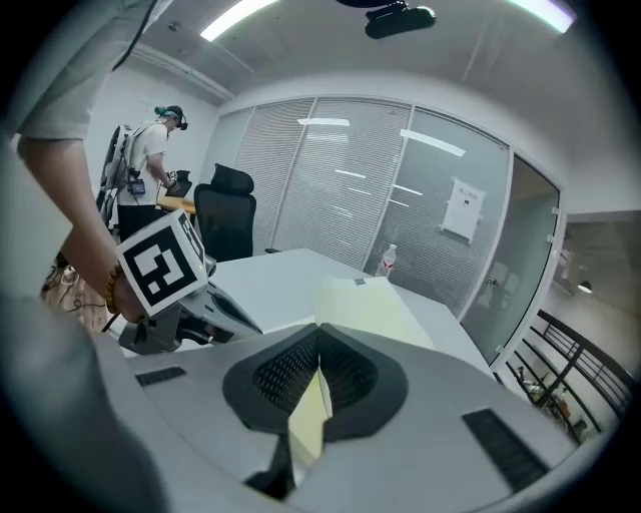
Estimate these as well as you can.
From this vantage point, how far off is the spot at (233, 257)? Roughly is fine. Don't use digits.
nine hundred seventy millimetres
At what distance from the camera does the spot at (324, 231) appear? Roughly is fine. Don't use digits.
one thousand four hundred eighty-one millimetres
What depth does the camera see the spot at (443, 185) at? Roughly is fine. Don't use digits.
one thousand thirty-two millimetres
